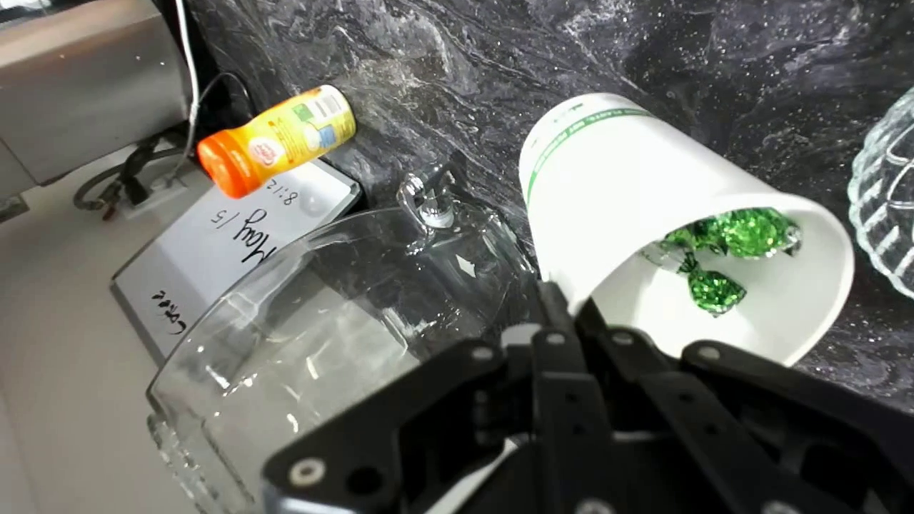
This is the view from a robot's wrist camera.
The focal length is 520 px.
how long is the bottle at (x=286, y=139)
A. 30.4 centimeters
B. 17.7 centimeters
B
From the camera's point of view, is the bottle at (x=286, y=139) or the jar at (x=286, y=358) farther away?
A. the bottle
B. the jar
A
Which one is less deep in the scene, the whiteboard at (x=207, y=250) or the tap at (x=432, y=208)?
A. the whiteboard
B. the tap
B
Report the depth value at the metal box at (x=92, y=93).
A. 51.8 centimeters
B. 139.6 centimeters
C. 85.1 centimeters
C
